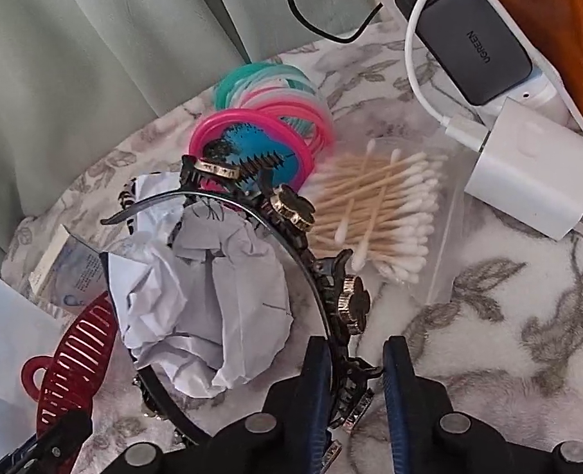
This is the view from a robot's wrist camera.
- what depth is point (537, 42) at
- 7.1 inches
- Which is closest to the camera between point (18, 227) and the red clip at (75, 355)?
- The red clip at (75, 355)
- The red clip at (75, 355) to point (537, 42), how far?
- 13.1 inches
- Could you work out the distance between the white charger at (531, 169) and the black jewelled headband at (339, 298)?
- 3.6 inches
- Please tell me the depth of the black power brick at (480, 47) as seen from the camera.
- 5.9 inches
- Which one is closer to the lens, the black jewelled headband at (339, 298) or the crumpled paper ball at (210, 298), in this image?
- The black jewelled headband
- Could you work out the distance between the black power brick at (480, 47) and point (197, 420)?
- 8.8 inches
- How far does the camera sit from the white charger at (531, 169)?
- 5.2 inches
